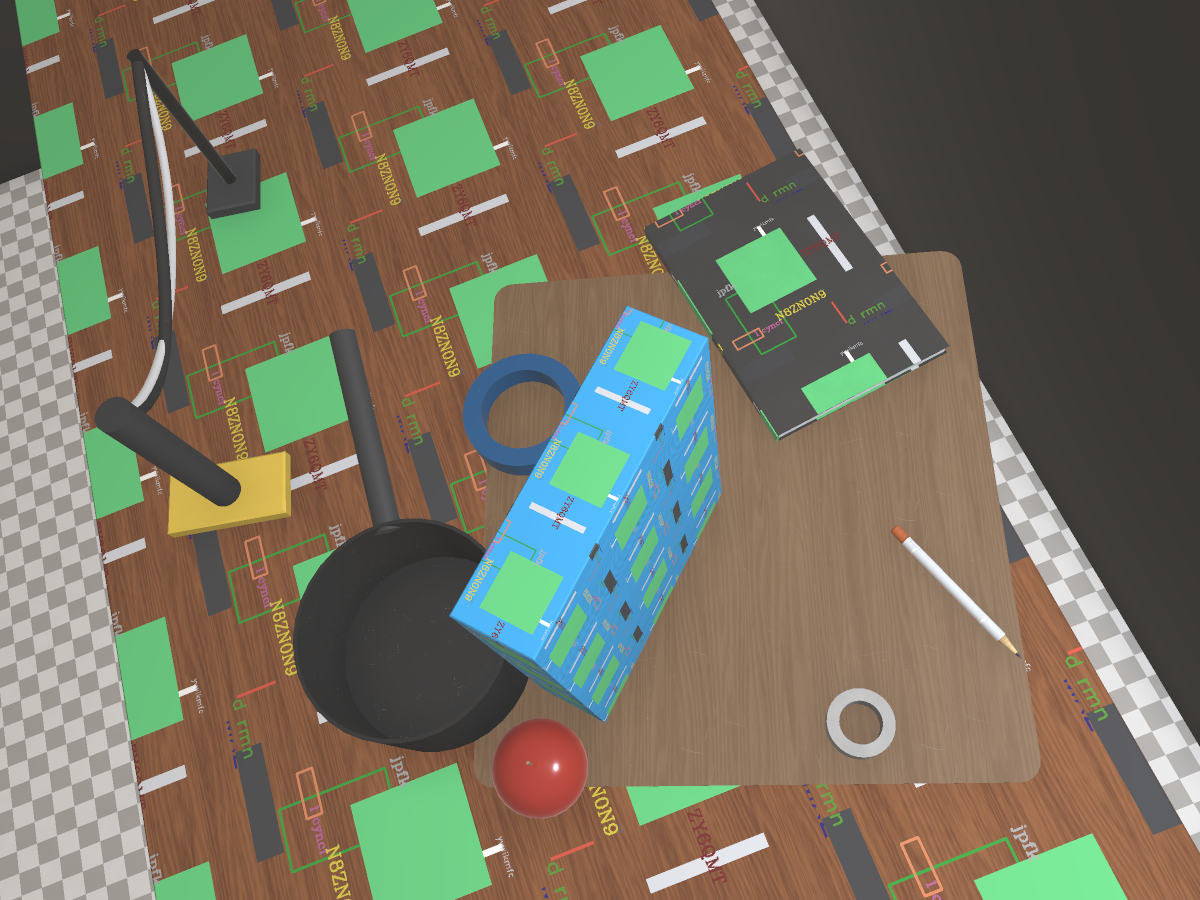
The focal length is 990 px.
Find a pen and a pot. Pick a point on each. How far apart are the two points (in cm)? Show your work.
Pen: at (953, 588), depth ≈ 78.2 cm
Pot: at (396, 614), depth ≈ 84.3 cm
Offset across the image ≈ 45.3 cm
Depth offset = 84.3 - 78.2 = 6.1 cm
Distance = sqrt(offset across the image^2 + depth offset^2) = sqrt(45.3^2 + 6.1^2) = 45.7 cm
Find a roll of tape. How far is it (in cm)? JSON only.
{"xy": [491, 391], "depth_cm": 89.6}
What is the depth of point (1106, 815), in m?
0.72
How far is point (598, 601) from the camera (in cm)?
60.9
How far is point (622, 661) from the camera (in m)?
0.75
